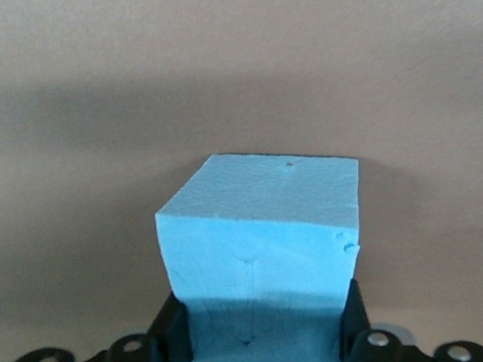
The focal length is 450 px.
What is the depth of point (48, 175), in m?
0.192
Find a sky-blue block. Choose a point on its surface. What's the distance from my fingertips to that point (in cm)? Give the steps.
Where the fingertips would meet: pixel (267, 302), depth ≈ 16.4 cm
Sky-blue block: pixel (259, 231), depth ≈ 12.6 cm
Forward = object depth - fingertip depth = 12.6 - 16.4 = -3.8 cm
Right of the fingertips ≈ 0.0 cm
Down from the fingertips ≈ -3.4 cm
Straight-line distance = √(forward² + right² + down²) = √((-3.8)² + 0.0² + (-3.4)²) = 5.1 cm
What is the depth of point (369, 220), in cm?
18.3
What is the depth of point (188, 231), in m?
0.129
